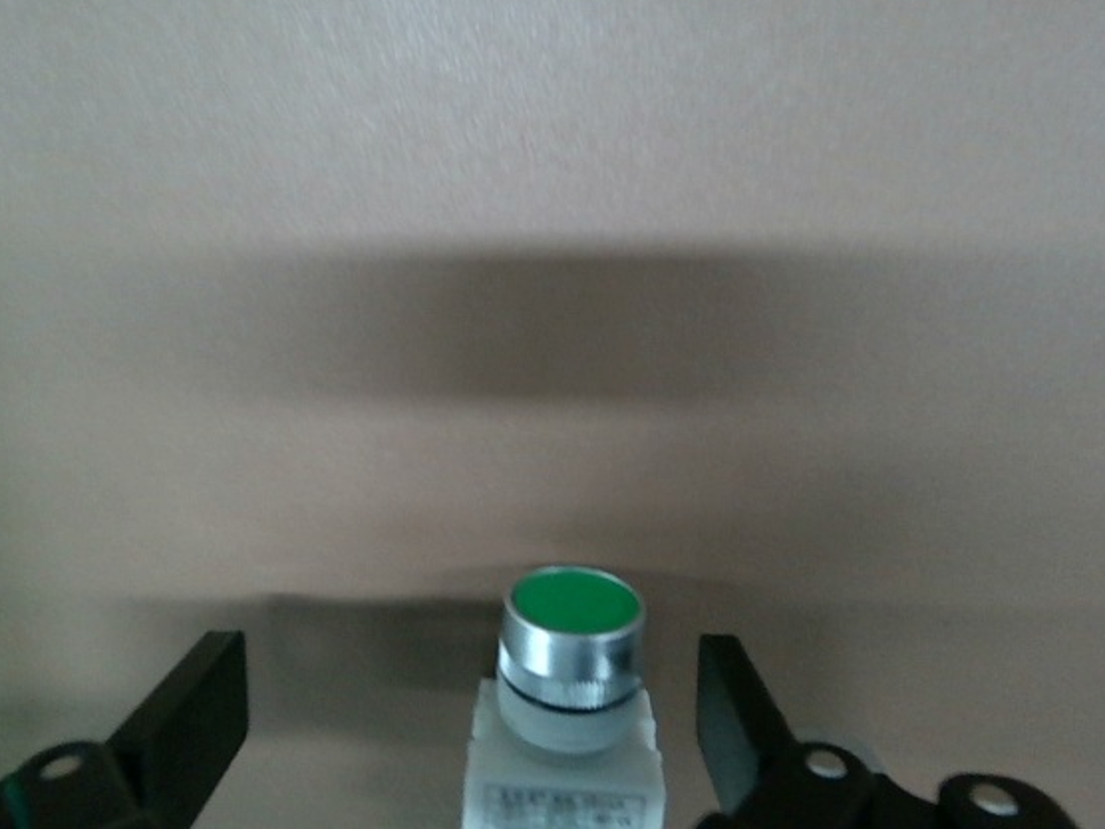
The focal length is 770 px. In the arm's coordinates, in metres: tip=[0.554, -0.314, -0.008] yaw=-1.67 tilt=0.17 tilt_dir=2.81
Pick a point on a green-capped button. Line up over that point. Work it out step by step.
Green-capped button: pixel (567, 670)
Going straight down, the gripper lands at: (474, 651)
Error right in the image ≈ 0.020 m
Error up in the image ≈ 0.015 m (as if seen from straight overhead; perspective puts the point's pixel below the landing spot)
Image right, in the arm's axes = (cos(yaw), sin(yaw)) = (cos(-1.67), sin(-1.67)) = (-0.099, -0.995)
Image up, in the arm's axes = (-sin(yaw), cos(yaw)) = (0.995, -0.099)
Move = error right · image right + error up · image up = 0.020 · (-0.099, -0.995) + 0.015 · (0.995, -0.099) = (0.013, -0.021) m
Target = tip + move = (0.554, -0.314) + (0.013, -0.021) = (0.567, -0.335) m
Distance to move = √(0.013² + (-0.021)²) = 0.025 m
Lined up to begin with (within 0.02 m)? 0.025 ≥ 0.02, so no
